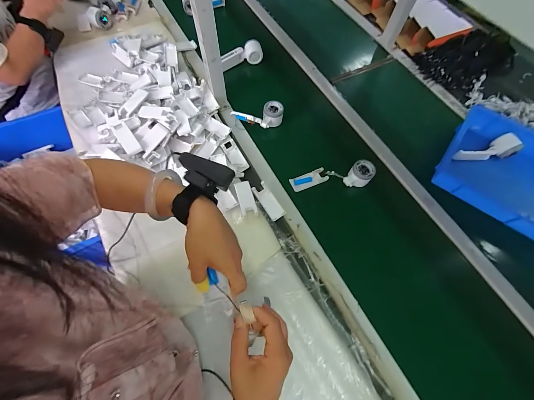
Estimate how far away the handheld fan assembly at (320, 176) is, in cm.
63.7
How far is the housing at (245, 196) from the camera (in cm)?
60.5
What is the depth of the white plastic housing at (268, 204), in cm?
61.7
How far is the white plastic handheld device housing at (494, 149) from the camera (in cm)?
69.0
